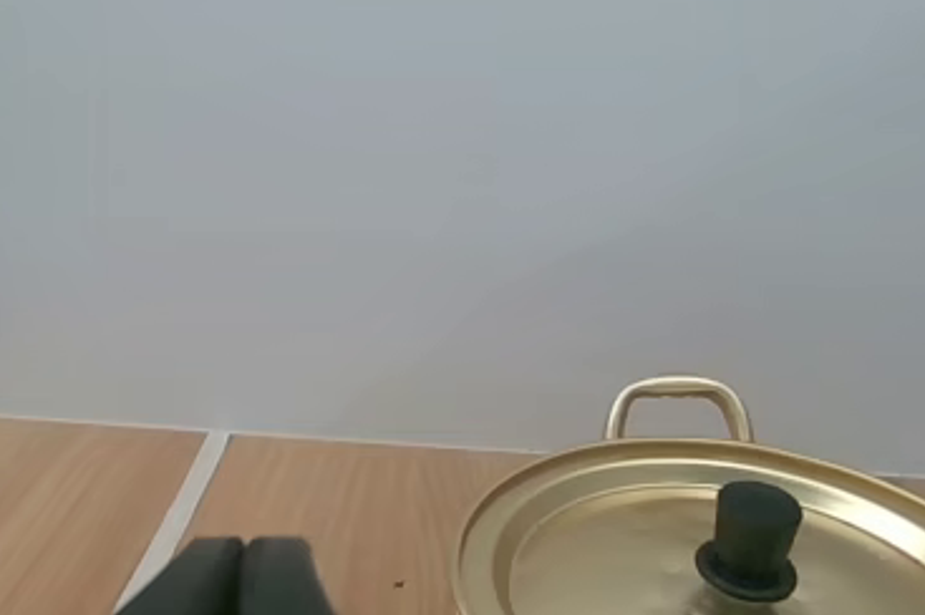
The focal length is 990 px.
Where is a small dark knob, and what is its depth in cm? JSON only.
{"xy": [742, 563], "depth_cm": 27.2}
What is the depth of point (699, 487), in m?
0.345
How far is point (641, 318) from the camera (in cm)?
46.7
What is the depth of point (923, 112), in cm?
41.4
